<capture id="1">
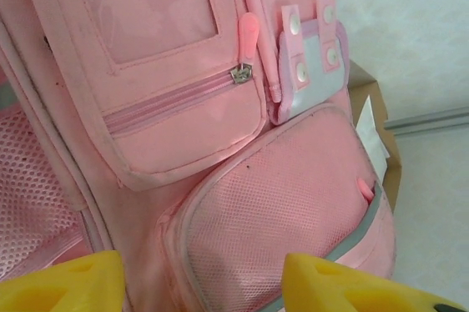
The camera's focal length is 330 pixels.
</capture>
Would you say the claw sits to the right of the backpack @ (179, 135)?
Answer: yes
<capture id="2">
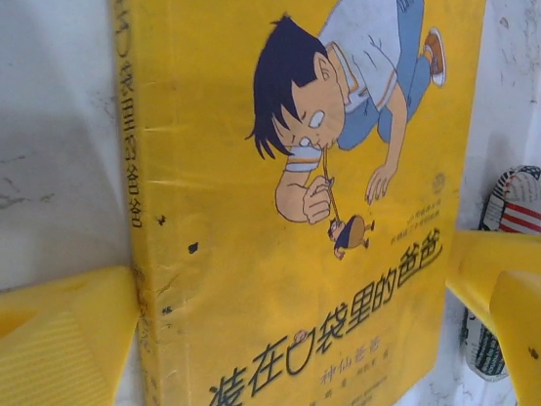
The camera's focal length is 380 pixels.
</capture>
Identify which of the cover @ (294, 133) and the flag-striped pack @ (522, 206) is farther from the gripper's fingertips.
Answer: the flag-striped pack
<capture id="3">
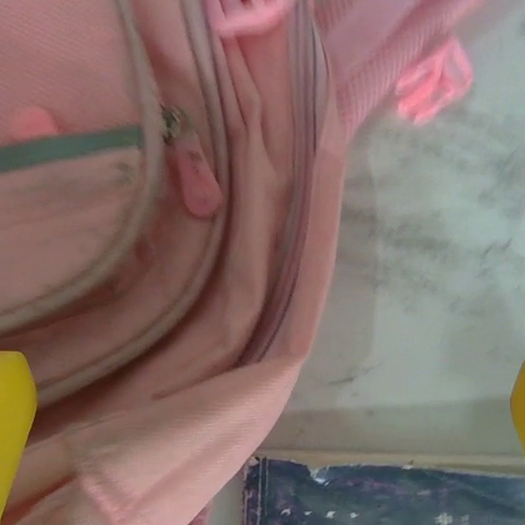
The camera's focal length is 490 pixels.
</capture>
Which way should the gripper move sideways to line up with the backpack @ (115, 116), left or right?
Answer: left
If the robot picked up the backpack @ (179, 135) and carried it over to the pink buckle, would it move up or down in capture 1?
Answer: up
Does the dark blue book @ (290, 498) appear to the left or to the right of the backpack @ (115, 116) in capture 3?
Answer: right
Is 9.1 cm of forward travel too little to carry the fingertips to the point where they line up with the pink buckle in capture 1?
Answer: yes
